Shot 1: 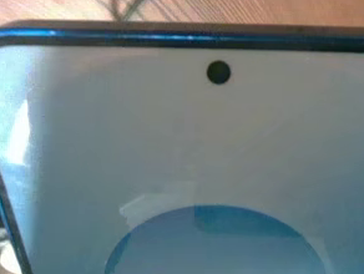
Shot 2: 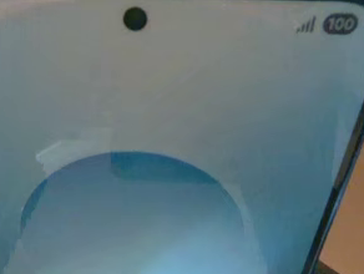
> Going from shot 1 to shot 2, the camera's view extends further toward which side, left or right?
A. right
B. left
A. right
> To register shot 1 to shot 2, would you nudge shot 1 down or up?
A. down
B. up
B. up
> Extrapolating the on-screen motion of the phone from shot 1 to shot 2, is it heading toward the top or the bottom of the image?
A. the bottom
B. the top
B. the top
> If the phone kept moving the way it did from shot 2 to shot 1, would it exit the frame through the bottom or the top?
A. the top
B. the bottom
B. the bottom
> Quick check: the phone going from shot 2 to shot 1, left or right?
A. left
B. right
B. right
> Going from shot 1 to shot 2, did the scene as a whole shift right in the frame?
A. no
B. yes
A. no
